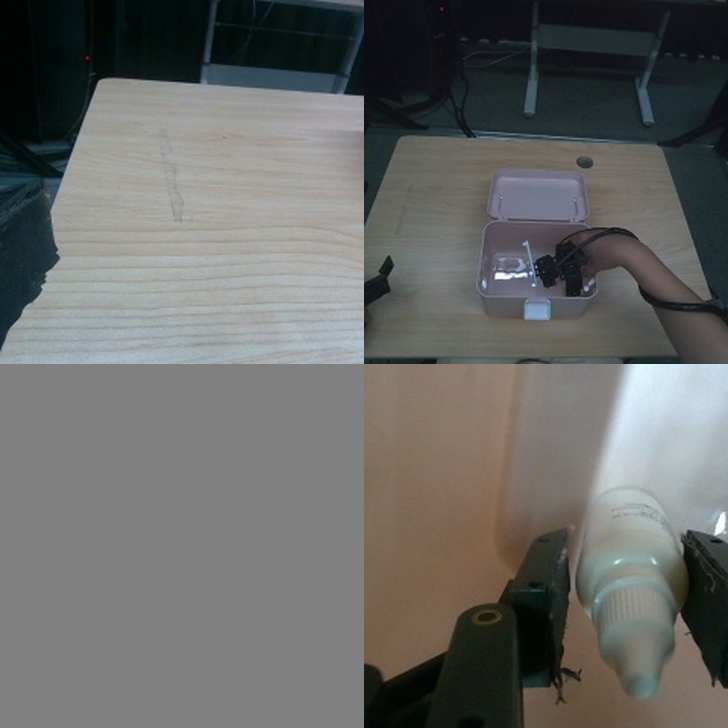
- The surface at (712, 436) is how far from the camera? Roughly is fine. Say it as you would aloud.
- twelve centimetres
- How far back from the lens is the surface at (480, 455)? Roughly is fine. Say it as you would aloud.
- fourteen centimetres
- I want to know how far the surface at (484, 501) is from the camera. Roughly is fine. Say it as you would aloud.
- fourteen centimetres
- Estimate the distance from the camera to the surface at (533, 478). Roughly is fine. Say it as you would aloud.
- fourteen centimetres
